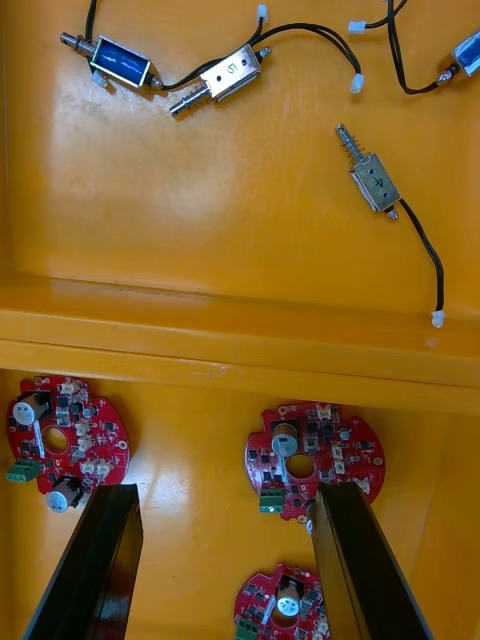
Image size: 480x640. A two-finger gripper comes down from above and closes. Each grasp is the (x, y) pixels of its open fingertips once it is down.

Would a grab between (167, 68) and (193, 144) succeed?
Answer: No

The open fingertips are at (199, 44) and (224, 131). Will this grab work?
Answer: Yes

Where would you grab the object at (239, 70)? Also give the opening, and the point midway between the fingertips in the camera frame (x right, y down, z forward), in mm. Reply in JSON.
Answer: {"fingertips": [[196, 59], [229, 121]], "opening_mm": 37, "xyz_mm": [-10, -122, 217]}

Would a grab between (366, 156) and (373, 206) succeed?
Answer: No

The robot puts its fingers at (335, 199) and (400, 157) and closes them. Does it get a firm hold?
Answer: Yes

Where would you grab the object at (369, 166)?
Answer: [[338, 194], [392, 154]]

